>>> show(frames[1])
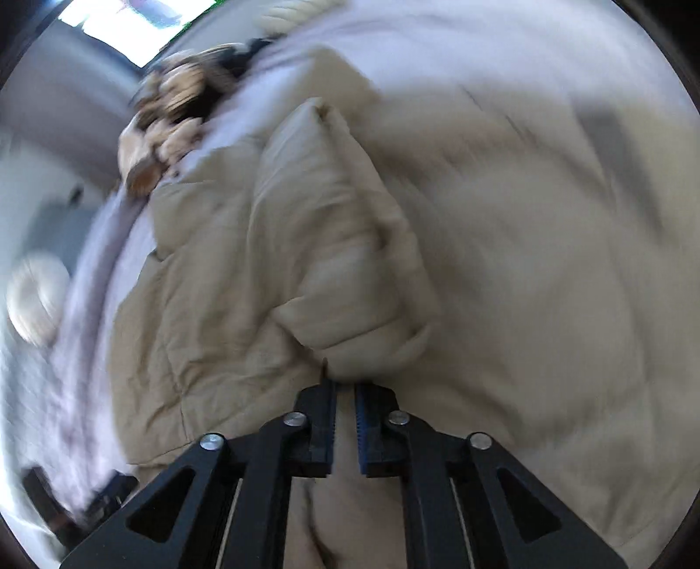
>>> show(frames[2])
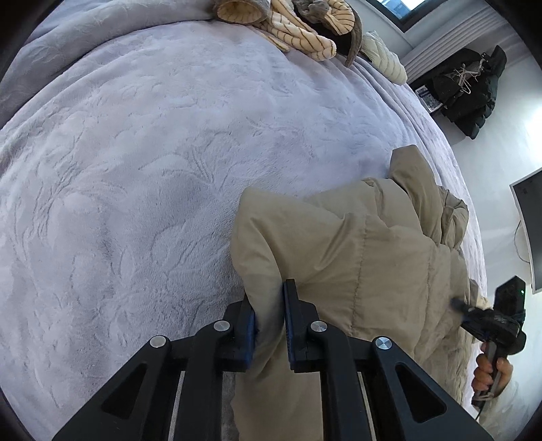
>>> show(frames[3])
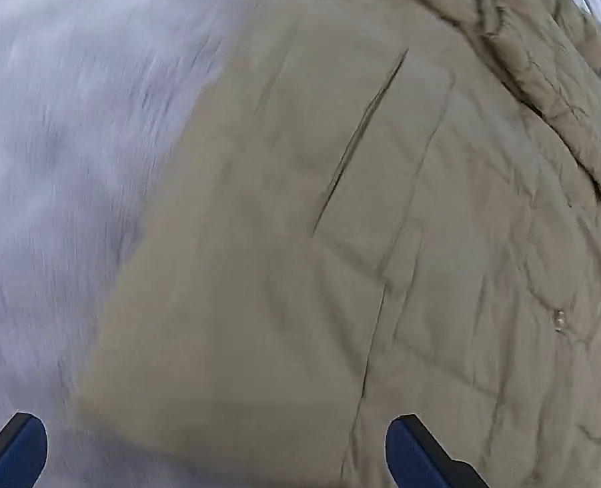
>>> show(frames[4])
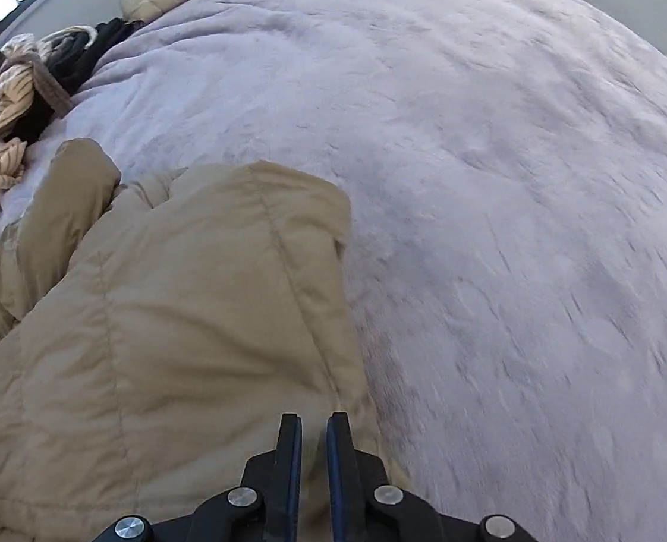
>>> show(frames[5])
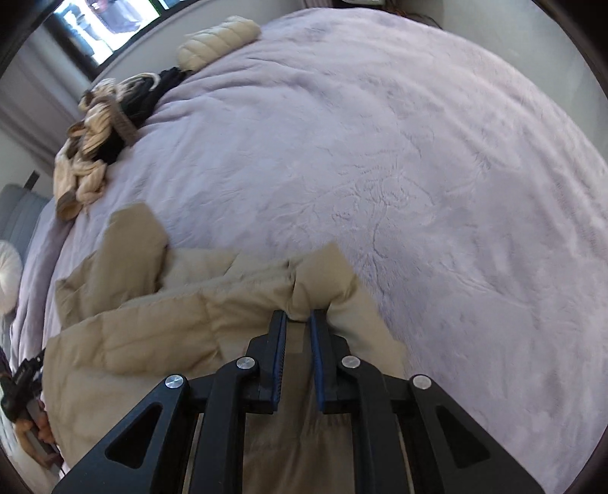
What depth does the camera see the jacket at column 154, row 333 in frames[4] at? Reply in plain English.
The distance from the camera to the jacket at column 154, row 333 in frames[4] is 0.133 meters.
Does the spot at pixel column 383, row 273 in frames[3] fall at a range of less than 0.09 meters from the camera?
No
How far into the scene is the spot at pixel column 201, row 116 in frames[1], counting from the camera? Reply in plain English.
The spot at pixel column 201, row 116 in frames[1] has a depth from the camera of 0.451 meters.
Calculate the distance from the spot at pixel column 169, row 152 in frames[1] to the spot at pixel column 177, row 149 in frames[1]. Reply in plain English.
As the crow flies, the spot at pixel column 169, row 152 in frames[1] to the spot at pixel column 177, row 149 in frames[1] is 0.019 meters.
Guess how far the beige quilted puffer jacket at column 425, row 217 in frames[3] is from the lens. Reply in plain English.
The beige quilted puffer jacket at column 425, row 217 in frames[3] appears at a camera distance of 0.222 meters.
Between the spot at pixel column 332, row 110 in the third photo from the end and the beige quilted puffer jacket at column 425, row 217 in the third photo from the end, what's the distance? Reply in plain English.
Between the spot at pixel column 332, row 110 in the third photo from the end and the beige quilted puffer jacket at column 425, row 217 in the third photo from the end, the distance is 0.075 meters.
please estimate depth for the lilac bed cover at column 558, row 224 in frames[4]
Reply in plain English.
The z-distance from the camera to the lilac bed cover at column 558, row 224 in frames[4] is 0.174 meters.
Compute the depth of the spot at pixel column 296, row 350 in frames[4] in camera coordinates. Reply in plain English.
The scene depth at the spot at pixel column 296, row 350 in frames[4] is 0.128 meters.
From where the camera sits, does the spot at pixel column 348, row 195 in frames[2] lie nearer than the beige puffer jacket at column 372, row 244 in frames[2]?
No
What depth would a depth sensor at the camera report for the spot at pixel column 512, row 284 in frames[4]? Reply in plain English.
The estimated depth of the spot at pixel column 512, row 284 in frames[4] from the camera is 0.163 meters.
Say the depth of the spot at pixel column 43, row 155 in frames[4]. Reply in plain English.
The spot at pixel column 43, row 155 in frames[4] is at a depth of 0.437 meters.
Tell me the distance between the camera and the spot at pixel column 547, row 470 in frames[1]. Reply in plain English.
Relative to the camera, the spot at pixel column 547, row 470 in frames[1] sits at a depth of 0.088 meters.
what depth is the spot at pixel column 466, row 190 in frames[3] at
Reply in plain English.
The z-distance from the camera to the spot at pixel column 466, row 190 in frames[3] is 0.247 meters.
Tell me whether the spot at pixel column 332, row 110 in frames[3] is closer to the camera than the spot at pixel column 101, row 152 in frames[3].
No
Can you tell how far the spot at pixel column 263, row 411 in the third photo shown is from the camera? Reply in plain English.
The spot at pixel column 263, row 411 in the third photo shown sits 0.162 meters from the camera.
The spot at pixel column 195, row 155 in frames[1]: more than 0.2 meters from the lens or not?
Yes
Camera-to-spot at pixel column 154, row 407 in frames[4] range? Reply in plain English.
The spot at pixel column 154, row 407 in frames[4] has a depth from the camera of 0.125 meters.
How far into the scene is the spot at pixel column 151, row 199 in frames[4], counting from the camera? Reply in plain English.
The spot at pixel column 151, row 199 in frames[4] appears at a camera distance of 0.206 meters.
